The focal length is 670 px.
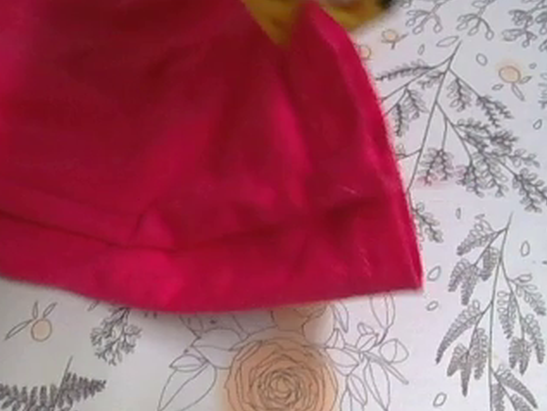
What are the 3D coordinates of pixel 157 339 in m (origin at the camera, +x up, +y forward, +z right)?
(-0.049, 0.242, -0.042)

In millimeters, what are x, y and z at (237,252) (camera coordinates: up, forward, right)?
(-17, 238, -13)

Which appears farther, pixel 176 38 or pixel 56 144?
pixel 176 38

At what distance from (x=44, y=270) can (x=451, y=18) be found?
0.717ft

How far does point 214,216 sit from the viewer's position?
0.238 metres

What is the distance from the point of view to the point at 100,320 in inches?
9.59

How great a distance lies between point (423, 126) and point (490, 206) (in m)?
0.044

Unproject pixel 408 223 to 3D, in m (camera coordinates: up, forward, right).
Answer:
(-0.005, 0.201, 0.038)

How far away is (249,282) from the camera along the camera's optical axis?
0.762 ft

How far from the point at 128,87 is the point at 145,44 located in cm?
2.5

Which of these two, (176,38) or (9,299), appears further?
(176,38)

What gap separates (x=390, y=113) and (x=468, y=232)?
62 mm

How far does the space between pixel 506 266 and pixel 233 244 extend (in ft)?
0.343

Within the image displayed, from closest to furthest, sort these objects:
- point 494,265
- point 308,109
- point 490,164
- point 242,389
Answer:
point 308,109, point 242,389, point 494,265, point 490,164

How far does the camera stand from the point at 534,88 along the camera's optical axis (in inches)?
12.23

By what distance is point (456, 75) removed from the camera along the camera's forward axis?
1.024 feet

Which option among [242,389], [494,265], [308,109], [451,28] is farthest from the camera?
[451,28]

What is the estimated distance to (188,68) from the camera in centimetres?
29.0

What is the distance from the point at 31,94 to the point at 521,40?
8.70 inches

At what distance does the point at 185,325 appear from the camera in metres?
0.245

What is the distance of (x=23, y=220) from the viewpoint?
0.843ft

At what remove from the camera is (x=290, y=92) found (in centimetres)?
21.6

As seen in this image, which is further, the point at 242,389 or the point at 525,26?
the point at 525,26
